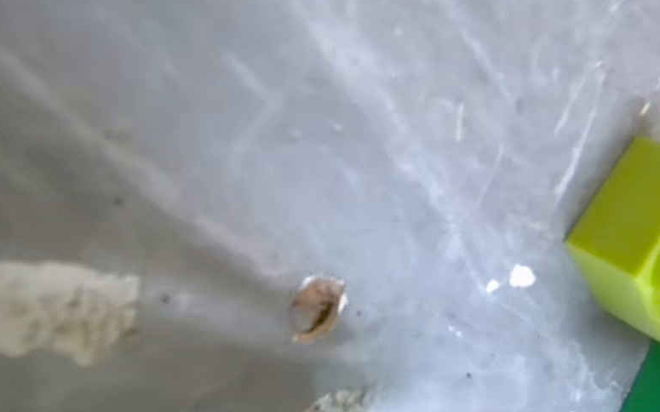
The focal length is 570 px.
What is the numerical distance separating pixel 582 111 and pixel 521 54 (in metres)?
0.024

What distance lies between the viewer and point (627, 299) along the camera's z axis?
0.121 metres

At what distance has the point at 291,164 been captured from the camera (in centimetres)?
8.1

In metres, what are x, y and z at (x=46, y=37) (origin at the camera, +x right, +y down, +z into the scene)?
(-0.028, -0.016, 0.062)

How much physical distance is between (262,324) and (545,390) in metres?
0.087

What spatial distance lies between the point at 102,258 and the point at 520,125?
0.237 feet

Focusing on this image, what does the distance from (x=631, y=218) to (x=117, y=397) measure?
10.1 cm

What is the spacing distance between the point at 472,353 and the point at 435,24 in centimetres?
6.5

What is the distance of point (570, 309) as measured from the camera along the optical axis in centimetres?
13.3

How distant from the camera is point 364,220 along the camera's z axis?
0.091 m

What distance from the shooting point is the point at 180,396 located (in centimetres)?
8.4

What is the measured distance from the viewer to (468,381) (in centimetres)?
12.0

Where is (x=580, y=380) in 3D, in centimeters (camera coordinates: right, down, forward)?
(6.9, 4.5, 14.8)

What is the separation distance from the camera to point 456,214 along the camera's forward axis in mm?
101

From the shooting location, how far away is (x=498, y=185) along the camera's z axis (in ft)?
0.345

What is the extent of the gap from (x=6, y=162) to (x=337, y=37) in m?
0.040

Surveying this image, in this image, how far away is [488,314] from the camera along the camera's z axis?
0.116 metres

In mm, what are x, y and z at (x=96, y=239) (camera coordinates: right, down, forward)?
(-26, 3, 71)
